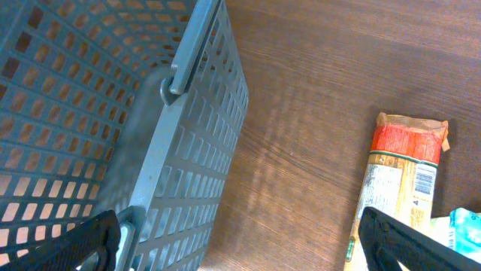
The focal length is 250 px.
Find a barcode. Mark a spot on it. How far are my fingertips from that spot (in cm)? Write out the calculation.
Where the fingertips would meet: at (238, 222), depth ≈ 9.5 cm
Barcode: at (425, 177), depth ≈ 32.7 cm
Ahead = object depth - fingertip depth = 32.7 - 9.5 = 23.2 cm
Right of the fingertips ≈ 25.0 cm
Down from the fingertips ≈ 2.2 cm
Total distance = sqrt(ahead^2 + right^2 + down^2) = sqrt(23.2^2 + 25.0^2 + 2.2^2) = 34.2 cm
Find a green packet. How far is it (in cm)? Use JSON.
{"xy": [464, 223], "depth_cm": 30.6}
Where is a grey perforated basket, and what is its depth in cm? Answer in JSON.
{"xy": [106, 59], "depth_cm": 40.7}
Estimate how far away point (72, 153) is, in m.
0.385
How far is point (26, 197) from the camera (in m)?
0.329
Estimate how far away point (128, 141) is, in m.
0.472
